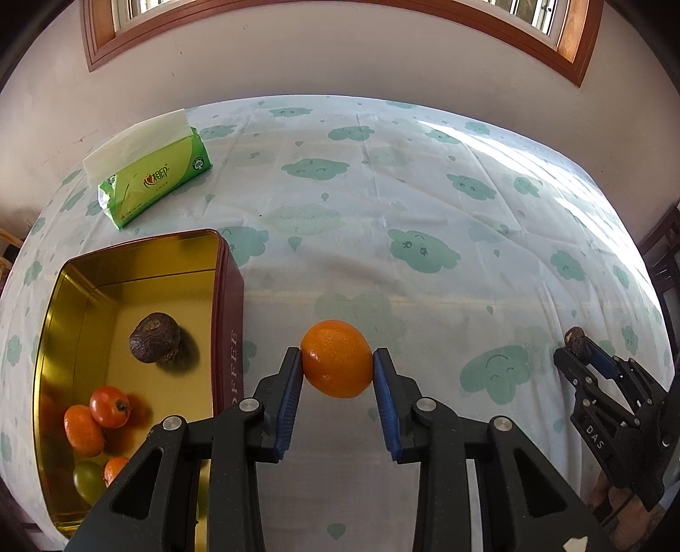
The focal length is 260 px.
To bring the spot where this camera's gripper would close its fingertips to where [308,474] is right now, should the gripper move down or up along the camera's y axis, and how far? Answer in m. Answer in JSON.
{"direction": "down", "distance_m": 0.076}

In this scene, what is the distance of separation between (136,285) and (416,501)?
0.270 metres

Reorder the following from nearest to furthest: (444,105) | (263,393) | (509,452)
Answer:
(509,452) → (263,393) → (444,105)

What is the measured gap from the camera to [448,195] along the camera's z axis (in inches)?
10.08

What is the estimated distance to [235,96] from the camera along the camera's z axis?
533 millimetres

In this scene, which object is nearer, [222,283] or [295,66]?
[222,283]

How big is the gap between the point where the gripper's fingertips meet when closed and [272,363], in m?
0.054

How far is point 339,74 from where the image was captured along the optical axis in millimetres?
503

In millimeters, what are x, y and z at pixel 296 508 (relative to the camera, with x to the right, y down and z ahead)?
(-25, 133, 115)

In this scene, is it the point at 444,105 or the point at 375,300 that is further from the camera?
the point at 444,105

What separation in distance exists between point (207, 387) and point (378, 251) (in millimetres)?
164

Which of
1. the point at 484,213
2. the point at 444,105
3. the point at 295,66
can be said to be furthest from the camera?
the point at 444,105

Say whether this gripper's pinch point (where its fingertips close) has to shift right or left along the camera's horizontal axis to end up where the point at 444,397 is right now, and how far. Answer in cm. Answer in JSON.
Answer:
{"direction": "right", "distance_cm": 7.1}

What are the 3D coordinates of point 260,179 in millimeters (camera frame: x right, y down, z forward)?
(-82, -115, 250)

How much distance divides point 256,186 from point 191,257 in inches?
4.44

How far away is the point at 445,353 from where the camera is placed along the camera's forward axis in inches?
6.71

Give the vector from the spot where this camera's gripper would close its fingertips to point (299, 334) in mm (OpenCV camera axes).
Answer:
(-26, -4, 42)

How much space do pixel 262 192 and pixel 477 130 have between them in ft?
1.359

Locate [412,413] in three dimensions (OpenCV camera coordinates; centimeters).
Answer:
(2.3, 3.8, 7.2)

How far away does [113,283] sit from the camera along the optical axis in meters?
0.173

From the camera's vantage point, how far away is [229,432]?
0.197 feet

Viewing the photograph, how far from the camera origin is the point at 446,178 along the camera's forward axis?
0.895 feet

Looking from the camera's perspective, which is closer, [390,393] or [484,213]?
[390,393]

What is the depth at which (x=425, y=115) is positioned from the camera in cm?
37.5

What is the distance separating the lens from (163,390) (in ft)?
0.470

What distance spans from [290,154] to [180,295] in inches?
7.94

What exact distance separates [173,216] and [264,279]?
13.4 cm
